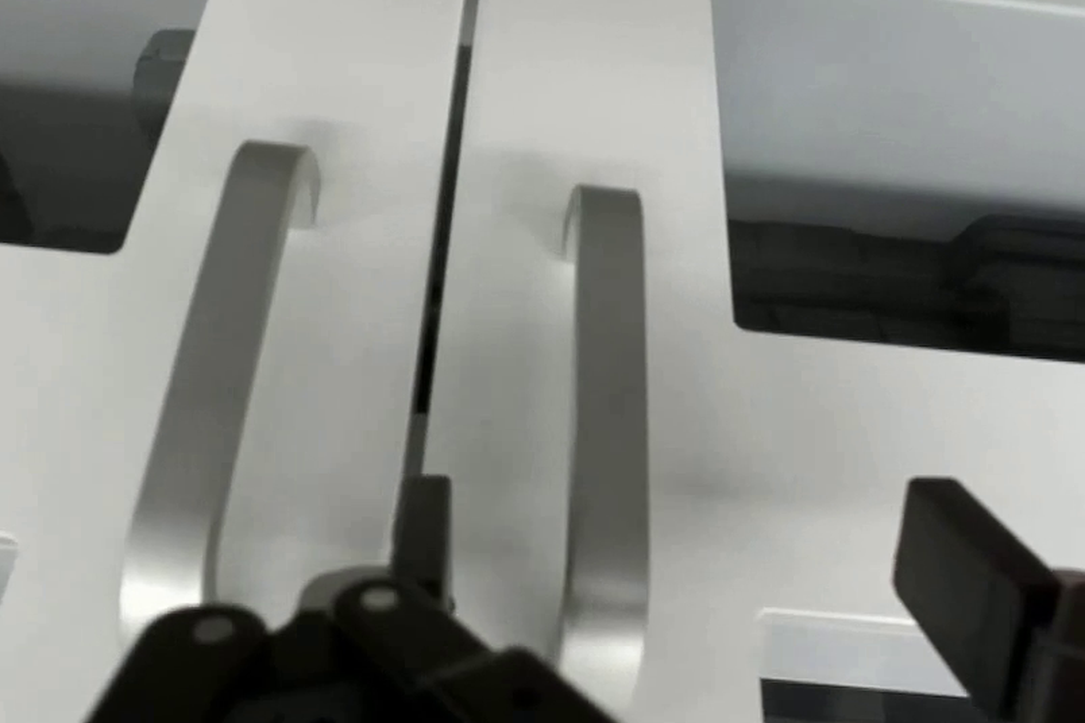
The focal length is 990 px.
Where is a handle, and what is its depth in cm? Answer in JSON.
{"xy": [271, 174], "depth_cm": 19.3}
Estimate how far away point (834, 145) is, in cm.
42.8
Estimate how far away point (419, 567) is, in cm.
12.9
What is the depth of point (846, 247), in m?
0.461
